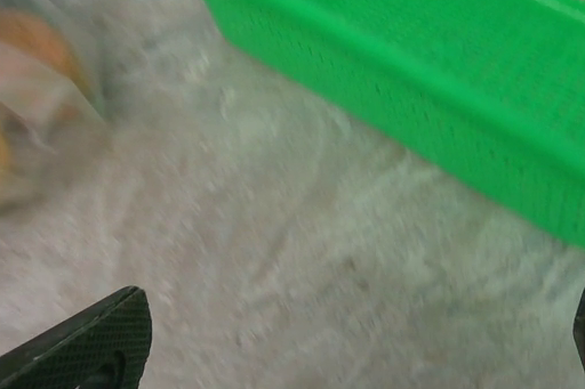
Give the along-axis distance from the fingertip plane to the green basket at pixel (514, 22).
about 29.0 cm
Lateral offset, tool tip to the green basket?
right: 12.2 cm
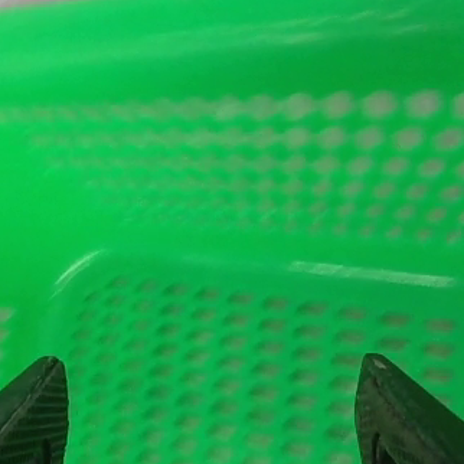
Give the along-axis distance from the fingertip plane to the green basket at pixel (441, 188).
about 4.1 cm
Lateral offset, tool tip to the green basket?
right: 5.1 cm
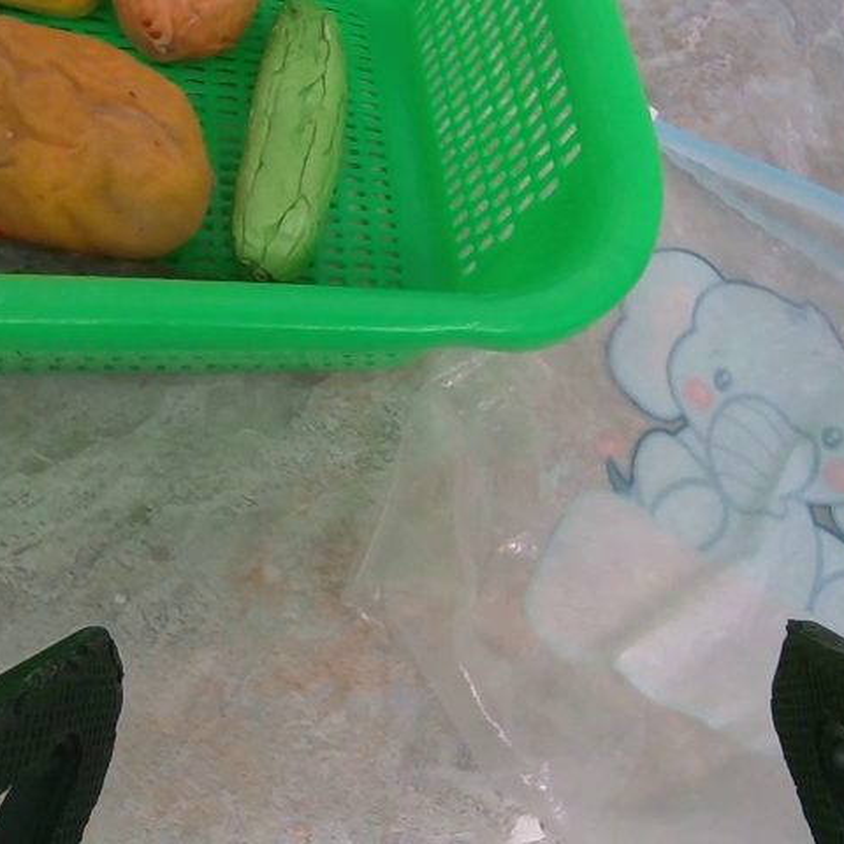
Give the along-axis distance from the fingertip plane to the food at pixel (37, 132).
about 12.3 cm
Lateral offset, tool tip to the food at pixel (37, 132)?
left: 10.7 cm
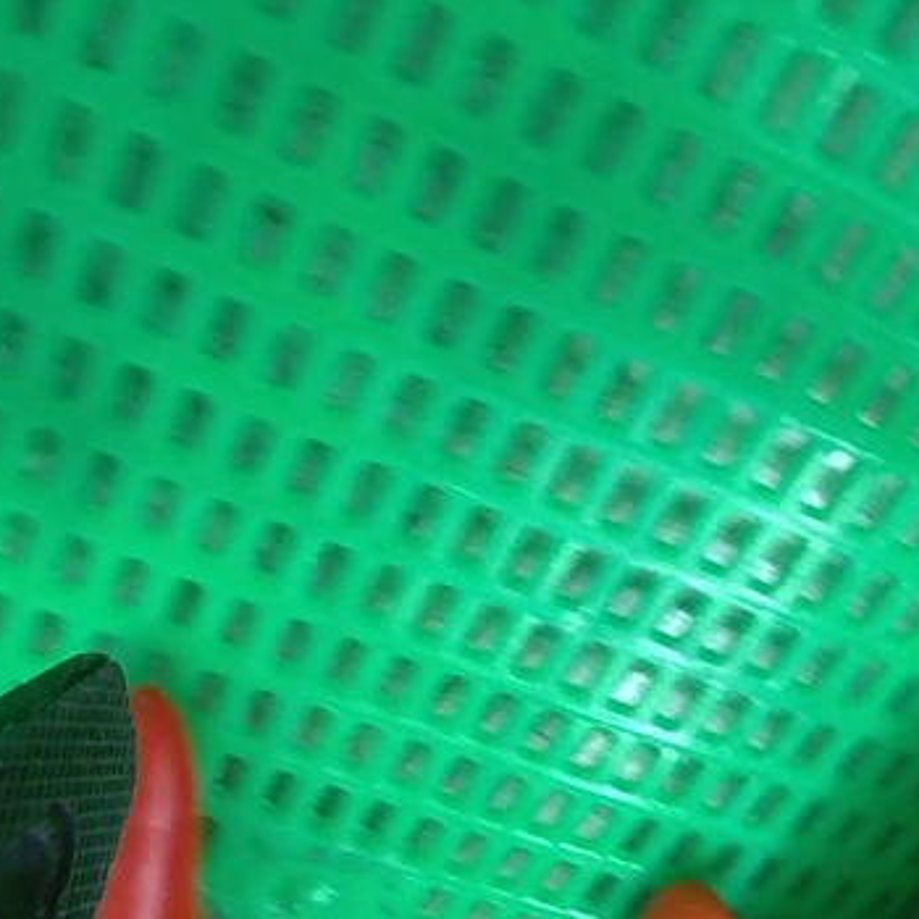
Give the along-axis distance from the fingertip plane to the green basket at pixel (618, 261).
about 3.1 cm
